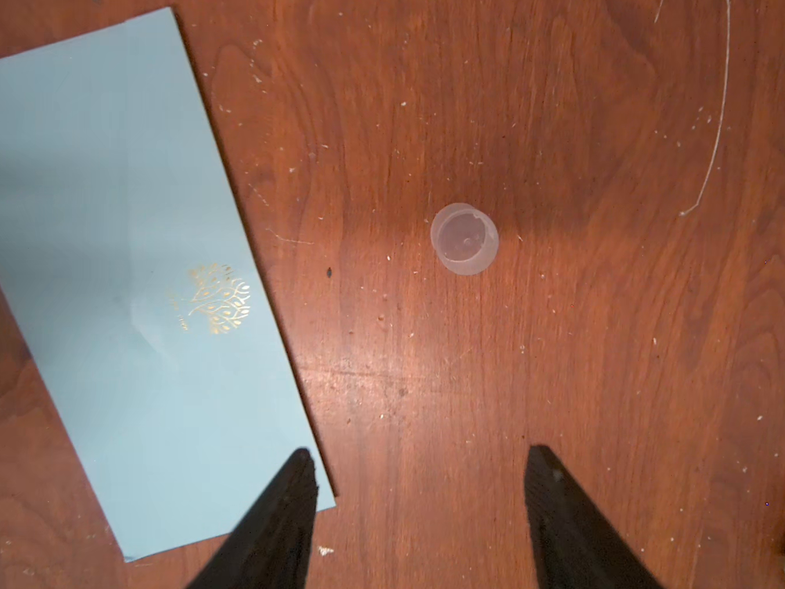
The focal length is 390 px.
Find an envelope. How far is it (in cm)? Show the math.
Location: (98, 268)
Edges: (41, 47), (208, 539)
Apparent span = sqrt((208 - 41)^2 + (539 - 47)^2) = 520 px
True span ≈ 22.3 cm
Distance = focal length * true span / apparent span = 390 * 22.3 / 520 = 16.7 cm
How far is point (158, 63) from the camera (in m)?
0.160
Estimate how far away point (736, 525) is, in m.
0.213
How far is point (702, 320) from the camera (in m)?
0.192
